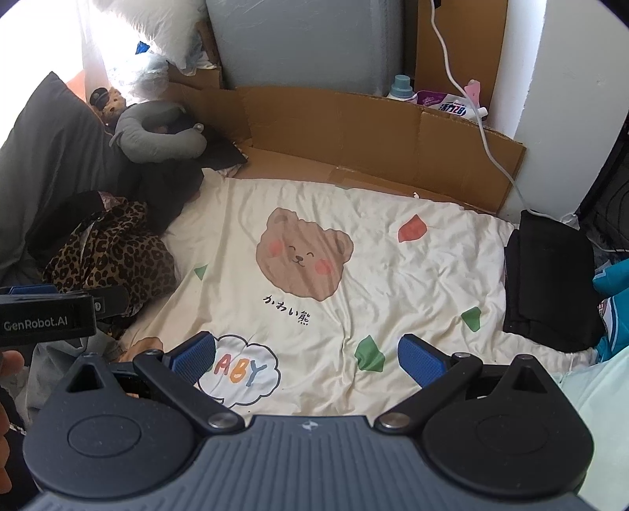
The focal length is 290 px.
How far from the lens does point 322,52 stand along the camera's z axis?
0.56 meters

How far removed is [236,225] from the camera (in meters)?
0.67

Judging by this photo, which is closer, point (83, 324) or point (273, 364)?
point (83, 324)

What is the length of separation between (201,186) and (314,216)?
1.042 ft

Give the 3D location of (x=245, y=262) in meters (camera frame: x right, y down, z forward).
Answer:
(-0.139, -0.010, 0.614)

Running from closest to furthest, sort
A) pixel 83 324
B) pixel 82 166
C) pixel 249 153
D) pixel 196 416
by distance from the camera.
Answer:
pixel 196 416
pixel 83 324
pixel 82 166
pixel 249 153

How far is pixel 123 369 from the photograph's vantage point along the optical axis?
3.09 inches

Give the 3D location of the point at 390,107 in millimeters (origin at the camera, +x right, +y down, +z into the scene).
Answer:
(177, -354, 562)

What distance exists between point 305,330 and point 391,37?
0.72m

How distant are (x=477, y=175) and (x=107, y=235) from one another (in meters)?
0.80

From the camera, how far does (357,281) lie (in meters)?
0.56

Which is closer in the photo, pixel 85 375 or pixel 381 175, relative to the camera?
pixel 85 375

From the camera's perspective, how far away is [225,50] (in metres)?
0.62

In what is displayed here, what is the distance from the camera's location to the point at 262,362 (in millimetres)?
498

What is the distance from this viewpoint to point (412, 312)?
0.51 m

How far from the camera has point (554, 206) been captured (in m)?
0.51

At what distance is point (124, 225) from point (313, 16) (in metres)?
0.62
